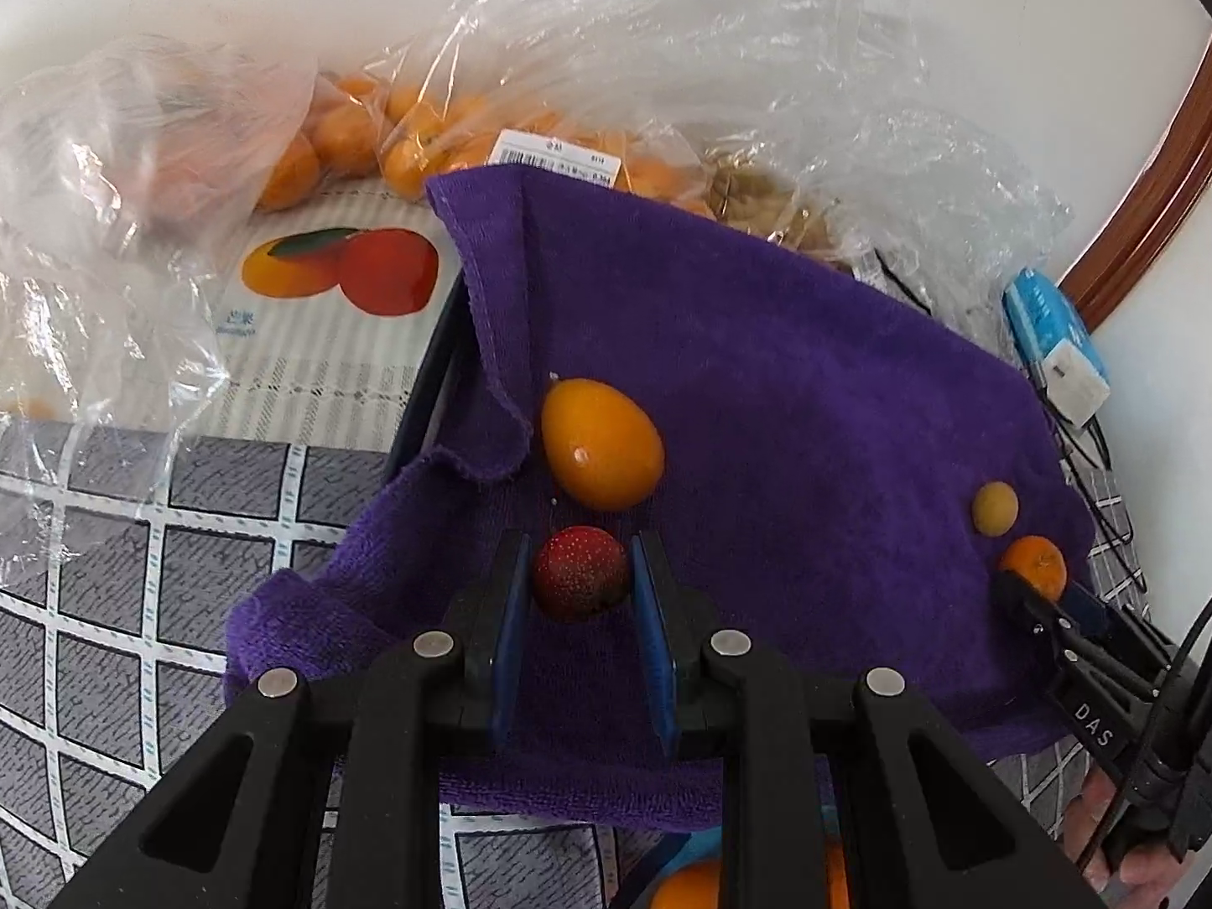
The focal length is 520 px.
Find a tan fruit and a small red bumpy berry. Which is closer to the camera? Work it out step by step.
Tan fruit: at (995, 506), depth ≈ 18.3 cm
Small red bumpy berry: at (579, 573), depth ≈ 10.5 cm
Comparison: 10.5 < 18.3
Closer to the camera: small red bumpy berry
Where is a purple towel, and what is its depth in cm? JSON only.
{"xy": [756, 370], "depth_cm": 20.7}
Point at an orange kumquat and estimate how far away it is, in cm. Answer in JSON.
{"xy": [603, 445], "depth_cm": 13.6}
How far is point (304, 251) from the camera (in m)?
0.19
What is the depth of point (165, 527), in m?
0.11
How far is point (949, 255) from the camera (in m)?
0.29
